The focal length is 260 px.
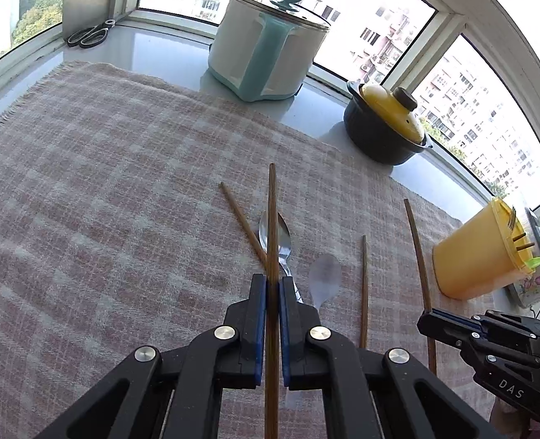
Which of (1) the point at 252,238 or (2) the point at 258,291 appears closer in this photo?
(2) the point at 258,291

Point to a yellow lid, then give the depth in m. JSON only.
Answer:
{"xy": [385, 105], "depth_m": 0.353}

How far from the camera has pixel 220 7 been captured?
0.419 m

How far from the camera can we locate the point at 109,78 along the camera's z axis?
284mm

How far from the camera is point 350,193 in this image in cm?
33.7

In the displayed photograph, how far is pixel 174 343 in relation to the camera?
0.171 metres

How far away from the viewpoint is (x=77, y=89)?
25.2 centimetres

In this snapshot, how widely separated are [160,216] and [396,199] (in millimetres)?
348

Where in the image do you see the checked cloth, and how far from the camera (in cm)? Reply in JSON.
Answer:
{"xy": [83, 205], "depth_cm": 19.1}

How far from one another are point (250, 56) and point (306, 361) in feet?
1.149

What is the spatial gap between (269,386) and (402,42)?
63.0 centimetres

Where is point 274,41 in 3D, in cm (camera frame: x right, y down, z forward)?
(0.6, -21.7, 25.8)

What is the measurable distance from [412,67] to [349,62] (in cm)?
14.8

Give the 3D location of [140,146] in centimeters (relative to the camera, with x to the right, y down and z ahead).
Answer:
(-14.2, -7.9, 24.7)

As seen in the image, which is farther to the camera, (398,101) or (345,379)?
(398,101)

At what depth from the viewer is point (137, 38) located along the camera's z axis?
374mm

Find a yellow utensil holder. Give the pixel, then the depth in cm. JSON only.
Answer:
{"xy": [476, 255], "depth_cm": 26.0}

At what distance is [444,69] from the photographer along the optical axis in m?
0.419

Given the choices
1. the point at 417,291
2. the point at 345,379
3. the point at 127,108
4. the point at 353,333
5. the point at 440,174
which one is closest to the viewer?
the point at 345,379

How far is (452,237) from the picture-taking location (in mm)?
319

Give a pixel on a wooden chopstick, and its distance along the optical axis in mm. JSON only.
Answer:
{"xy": [271, 214], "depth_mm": 145}
